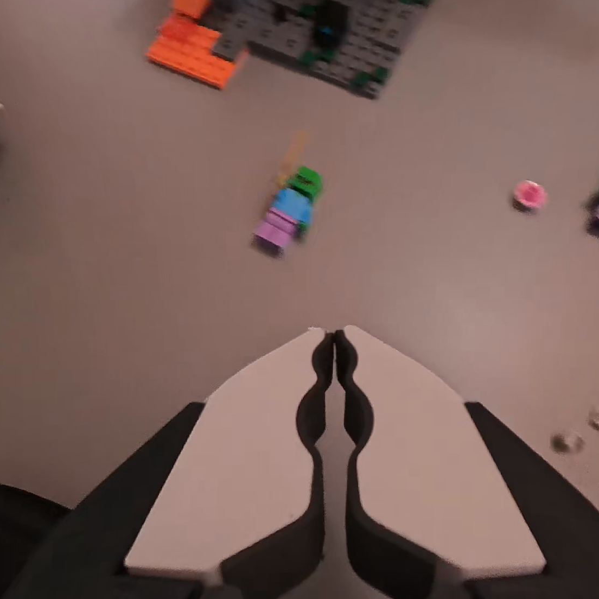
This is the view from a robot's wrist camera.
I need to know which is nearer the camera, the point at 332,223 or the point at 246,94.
the point at 332,223
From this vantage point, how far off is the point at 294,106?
26.3 cm
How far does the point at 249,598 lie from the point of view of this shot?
6.3 cm
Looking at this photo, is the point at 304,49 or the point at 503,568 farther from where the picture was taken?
the point at 304,49
